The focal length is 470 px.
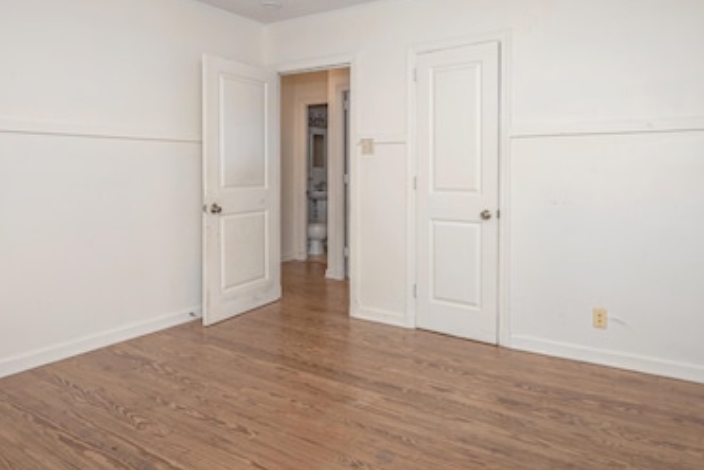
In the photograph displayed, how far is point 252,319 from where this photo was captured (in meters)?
4.03

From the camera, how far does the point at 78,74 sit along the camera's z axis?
3.15m

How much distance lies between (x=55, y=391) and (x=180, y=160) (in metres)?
1.82

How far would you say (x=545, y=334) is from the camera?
3.20 m

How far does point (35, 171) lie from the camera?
3.02 meters

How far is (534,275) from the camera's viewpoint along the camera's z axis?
10.5 ft

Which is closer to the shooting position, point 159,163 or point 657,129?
point 657,129

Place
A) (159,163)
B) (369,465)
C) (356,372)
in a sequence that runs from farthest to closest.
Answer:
(159,163) → (356,372) → (369,465)

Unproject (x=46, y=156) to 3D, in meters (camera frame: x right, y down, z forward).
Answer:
(-1.93, -0.52, 3.05)

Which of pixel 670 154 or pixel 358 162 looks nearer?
pixel 670 154

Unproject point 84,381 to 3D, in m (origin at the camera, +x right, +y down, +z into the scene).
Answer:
(-1.53, 0.82, 2.90)

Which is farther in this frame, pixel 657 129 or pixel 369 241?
pixel 369 241

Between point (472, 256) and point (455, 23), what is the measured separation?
5.64 feet

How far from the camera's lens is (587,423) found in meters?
2.34

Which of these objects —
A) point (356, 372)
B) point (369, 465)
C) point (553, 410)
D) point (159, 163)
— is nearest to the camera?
point (369, 465)

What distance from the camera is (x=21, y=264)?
9.89ft

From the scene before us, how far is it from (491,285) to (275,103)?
251cm

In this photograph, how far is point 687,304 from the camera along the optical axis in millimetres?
2720

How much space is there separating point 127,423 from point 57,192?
160cm

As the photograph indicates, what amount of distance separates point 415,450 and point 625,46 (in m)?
2.57

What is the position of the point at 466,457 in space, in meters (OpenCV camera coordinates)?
(0.49, 0.93, 2.11)

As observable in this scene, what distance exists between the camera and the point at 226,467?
2.09 meters

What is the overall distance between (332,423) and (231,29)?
11.0 ft
